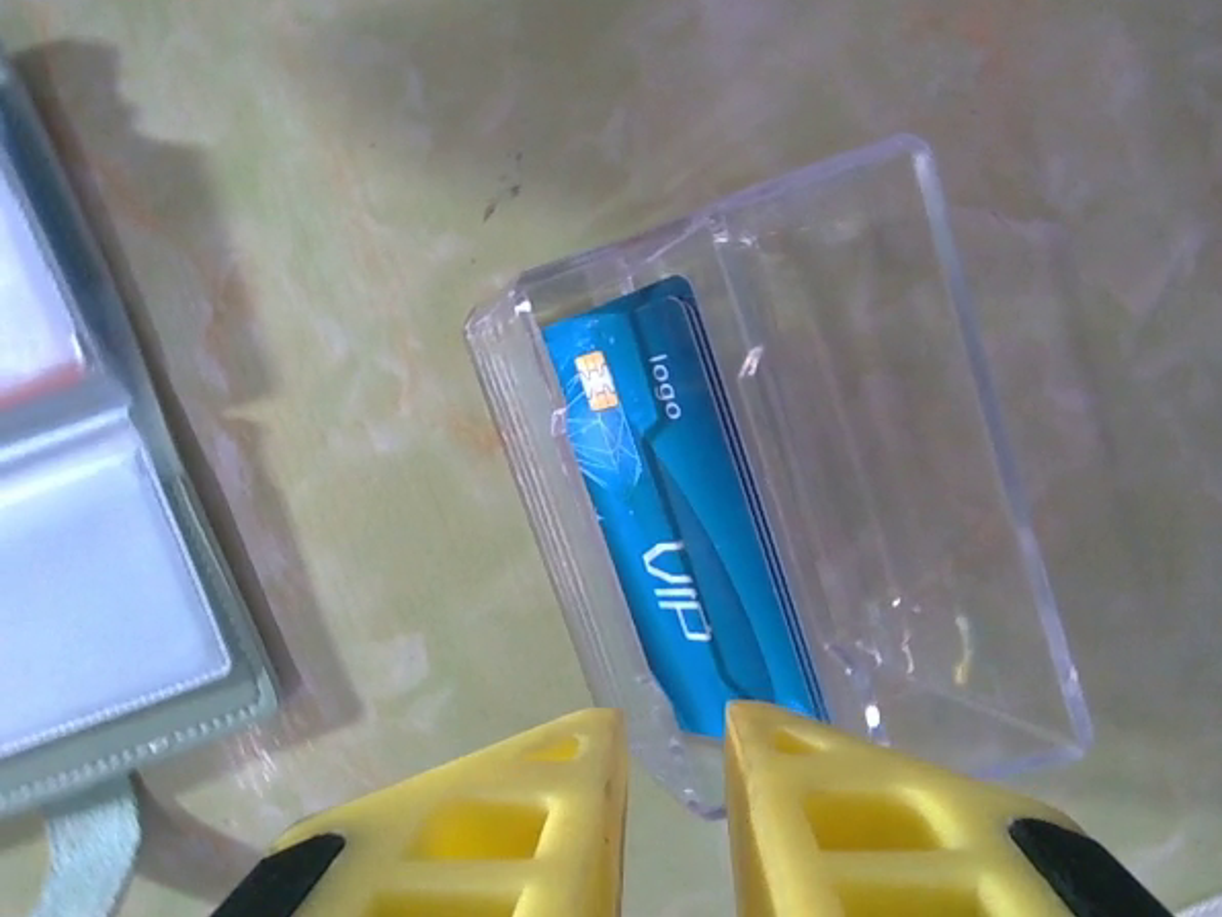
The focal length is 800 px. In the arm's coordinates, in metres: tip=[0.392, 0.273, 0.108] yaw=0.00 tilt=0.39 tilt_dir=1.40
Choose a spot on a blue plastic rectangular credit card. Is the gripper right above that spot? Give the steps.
Blue plastic rectangular credit card: at (648, 419)
Spot straight below the gripper: (652, 601)
Error right in the picture ≈ 0.000 m
Error up in the picture ≈ 0.036 m
Picture right, in the arm's axes = (cos(yaw), sin(yaw)) = (cos(0.00), sin(0.00)) = (1.000, 0.000)
Picture up, in the arm's axes = (-sin(yaw), cos(yaw)) = (0.000, 1.000)
Move = error right · picture right + error up · picture up = 0.000 · (1.000, 0.000) + 0.036 · (0.000, 1.000) = (0.000, 0.036) m
Goal = tip + move = (0.392, 0.273) + (0.000, 0.036) = (0.392, 0.309) m
Length of the move = √(0.000² + 0.036²) = 0.036 m
Lined up (within 0.02 m)? 0.036 ≥ 0.02, so no
